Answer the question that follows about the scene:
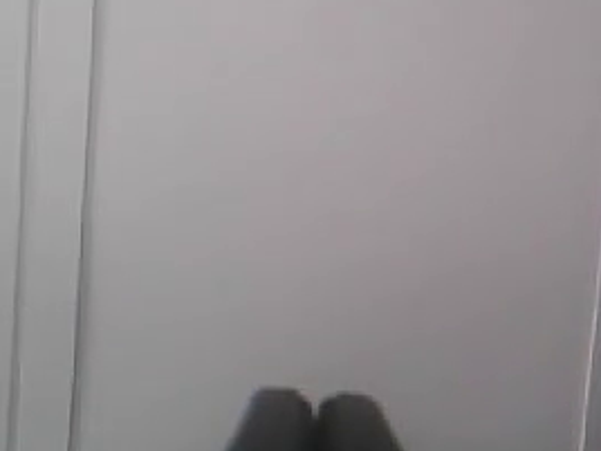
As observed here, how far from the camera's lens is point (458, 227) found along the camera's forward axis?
1011 mm

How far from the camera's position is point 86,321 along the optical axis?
1038 mm

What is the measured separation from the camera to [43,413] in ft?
3.448

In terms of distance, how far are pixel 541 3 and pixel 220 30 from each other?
29.2 centimetres

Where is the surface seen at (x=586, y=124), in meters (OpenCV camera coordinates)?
(0.260, -0.092, 1.001)

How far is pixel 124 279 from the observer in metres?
1.029

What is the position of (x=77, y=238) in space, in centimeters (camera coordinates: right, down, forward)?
(-20.6, 1.2, 102.7)

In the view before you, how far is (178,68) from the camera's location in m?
1.005

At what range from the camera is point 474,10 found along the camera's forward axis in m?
0.993

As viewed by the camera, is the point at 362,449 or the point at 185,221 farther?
the point at 185,221

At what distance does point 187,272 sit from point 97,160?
0.434 feet

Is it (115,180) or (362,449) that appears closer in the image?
(362,449)

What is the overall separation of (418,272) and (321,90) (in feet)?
0.621

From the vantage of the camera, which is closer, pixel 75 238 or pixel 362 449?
pixel 362 449

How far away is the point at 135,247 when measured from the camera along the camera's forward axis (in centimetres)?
102.4

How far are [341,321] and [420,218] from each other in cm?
12.0

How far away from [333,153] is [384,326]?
16.7cm

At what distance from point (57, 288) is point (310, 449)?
96.2 cm

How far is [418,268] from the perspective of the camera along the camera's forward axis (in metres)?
1.017

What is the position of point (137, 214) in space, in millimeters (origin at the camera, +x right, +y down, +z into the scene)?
(-150, -11, 1021)

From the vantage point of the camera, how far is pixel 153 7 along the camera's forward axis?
1.000 meters
